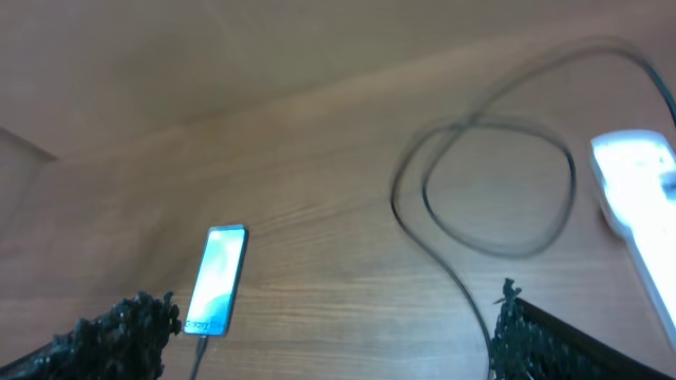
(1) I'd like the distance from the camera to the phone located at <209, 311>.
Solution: 0.493 meters.
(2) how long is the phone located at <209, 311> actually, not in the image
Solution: 0.167 meters.
